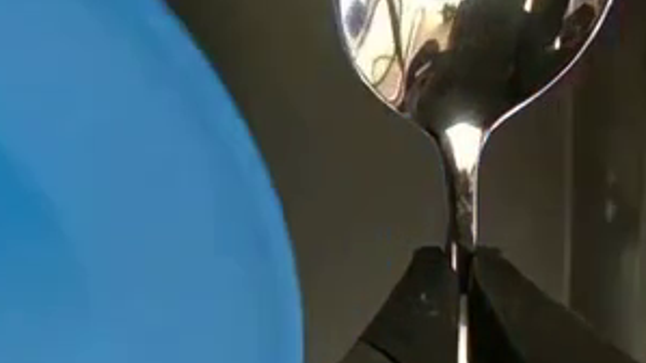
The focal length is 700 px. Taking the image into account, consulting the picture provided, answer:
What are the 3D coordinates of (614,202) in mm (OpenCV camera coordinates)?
(89, 6, 204)

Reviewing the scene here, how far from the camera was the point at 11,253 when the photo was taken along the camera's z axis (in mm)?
159

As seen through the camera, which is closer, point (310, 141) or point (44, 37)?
point (44, 37)

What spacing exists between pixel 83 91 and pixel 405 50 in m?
0.07

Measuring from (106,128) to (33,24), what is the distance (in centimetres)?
2.5

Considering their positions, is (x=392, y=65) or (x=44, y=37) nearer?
(x=392, y=65)

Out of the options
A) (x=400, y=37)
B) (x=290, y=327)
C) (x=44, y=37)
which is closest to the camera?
(x=400, y=37)

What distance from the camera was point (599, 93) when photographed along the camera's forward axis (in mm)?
195

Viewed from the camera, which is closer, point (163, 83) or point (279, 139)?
point (163, 83)

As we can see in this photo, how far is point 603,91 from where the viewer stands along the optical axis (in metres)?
0.20

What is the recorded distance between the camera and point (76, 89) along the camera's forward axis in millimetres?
147

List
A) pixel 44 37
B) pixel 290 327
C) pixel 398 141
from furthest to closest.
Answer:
pixel 398 141 → pixel 290 327 → pixel 44 37

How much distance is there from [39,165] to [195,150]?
0.03 meters

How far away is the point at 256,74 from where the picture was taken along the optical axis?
174 millimetres

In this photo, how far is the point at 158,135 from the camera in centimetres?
15.1

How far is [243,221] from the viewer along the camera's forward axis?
157mm

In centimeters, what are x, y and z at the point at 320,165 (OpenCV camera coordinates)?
(0.0, -0.4, 18.6)

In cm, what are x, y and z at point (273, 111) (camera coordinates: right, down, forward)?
(-1.2, -1.8, 17.8)

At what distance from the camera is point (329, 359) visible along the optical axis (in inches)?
7.96

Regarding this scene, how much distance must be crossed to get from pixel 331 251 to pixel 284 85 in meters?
0.05

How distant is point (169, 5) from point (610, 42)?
0.12 meters

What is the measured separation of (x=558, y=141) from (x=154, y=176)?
11.5 cm

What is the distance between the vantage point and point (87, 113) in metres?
0.15
